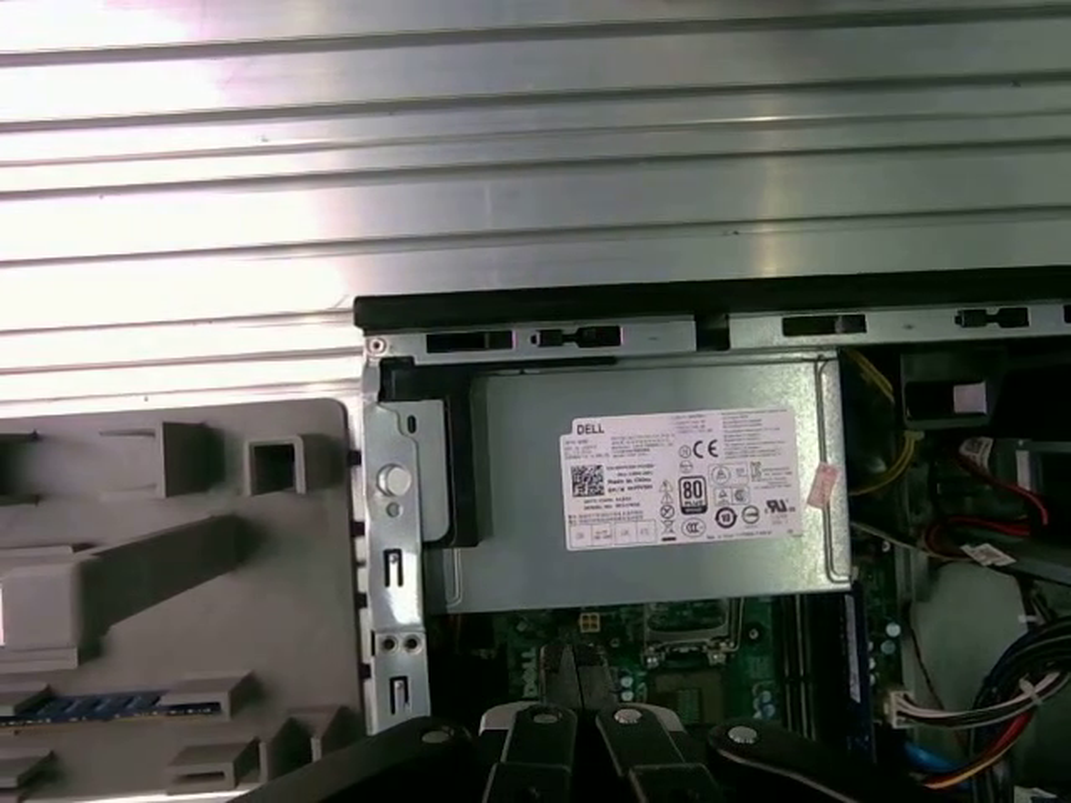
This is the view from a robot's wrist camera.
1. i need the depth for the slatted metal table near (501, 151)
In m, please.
0.381m
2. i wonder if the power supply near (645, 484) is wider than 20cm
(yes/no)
No
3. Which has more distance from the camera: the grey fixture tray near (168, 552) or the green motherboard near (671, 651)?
The green motherboard
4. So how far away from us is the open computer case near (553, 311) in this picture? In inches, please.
8.1in
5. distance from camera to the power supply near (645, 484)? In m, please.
0.215m
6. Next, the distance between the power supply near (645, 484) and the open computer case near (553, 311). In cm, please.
6.3cm
